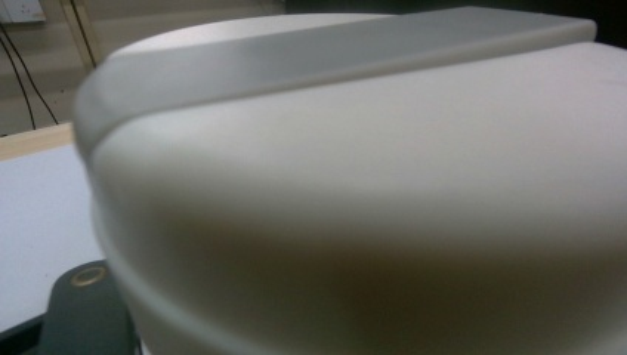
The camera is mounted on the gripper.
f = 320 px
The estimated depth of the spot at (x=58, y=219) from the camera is 9 inches.
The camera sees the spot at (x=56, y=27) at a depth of 42 inches.
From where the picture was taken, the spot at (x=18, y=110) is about 43 inches away.
